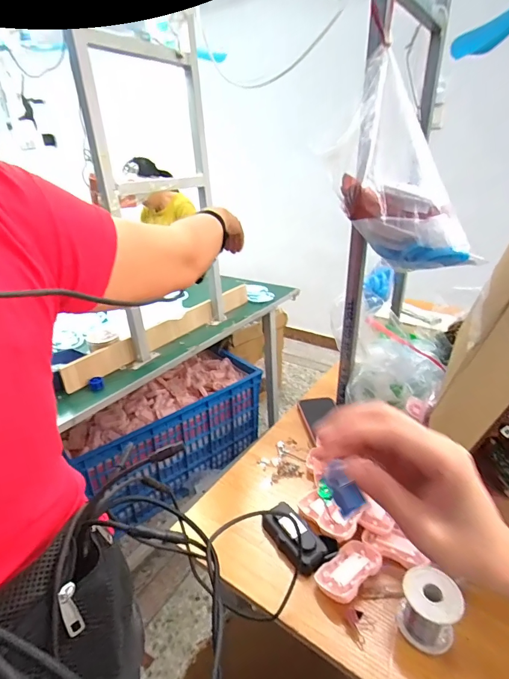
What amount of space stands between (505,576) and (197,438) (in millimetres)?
1378

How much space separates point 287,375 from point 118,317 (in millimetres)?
1292

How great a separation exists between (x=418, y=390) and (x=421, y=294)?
386 millimetres

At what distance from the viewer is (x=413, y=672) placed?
42.0cm

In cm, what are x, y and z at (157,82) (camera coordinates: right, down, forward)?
(-44.3, -117.1, 175.2)

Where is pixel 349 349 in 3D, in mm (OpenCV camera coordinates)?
(192, 20, 773)

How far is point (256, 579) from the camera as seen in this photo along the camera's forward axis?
520 millimetres

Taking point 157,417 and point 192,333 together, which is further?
point 157,417

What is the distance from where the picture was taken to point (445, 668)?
0.421 metres

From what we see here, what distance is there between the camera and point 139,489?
134.3cm

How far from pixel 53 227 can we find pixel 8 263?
2.06 inches

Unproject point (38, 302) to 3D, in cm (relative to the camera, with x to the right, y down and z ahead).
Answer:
(-16.9, -2.9, 30.0)

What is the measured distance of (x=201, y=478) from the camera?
159.2 cm

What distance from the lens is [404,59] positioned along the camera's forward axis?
0.802m

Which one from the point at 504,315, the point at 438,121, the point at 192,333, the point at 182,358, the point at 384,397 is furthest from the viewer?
the point at 438,121

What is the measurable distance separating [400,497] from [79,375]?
0.860 m

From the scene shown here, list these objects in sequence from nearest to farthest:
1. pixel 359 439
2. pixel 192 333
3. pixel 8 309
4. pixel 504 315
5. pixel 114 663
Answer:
pixel 359 439
pixel 8 309
pixel 114 663
pixel 504 315
pixel 192 333

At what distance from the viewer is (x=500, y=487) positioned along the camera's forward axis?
0.564m

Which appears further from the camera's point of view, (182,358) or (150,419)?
(150,419)

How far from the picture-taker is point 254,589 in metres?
0.506

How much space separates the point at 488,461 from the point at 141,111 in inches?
78.65

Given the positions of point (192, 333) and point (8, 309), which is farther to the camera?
point (192, 333)

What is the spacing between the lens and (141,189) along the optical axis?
0.972 metres
